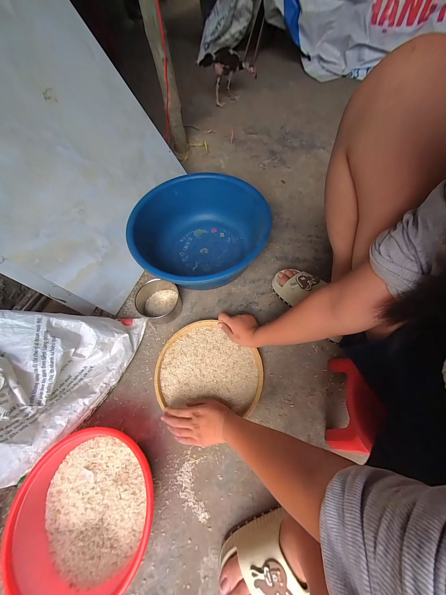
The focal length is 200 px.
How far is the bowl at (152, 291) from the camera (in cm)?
60.7
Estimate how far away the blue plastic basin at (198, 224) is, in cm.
63.9
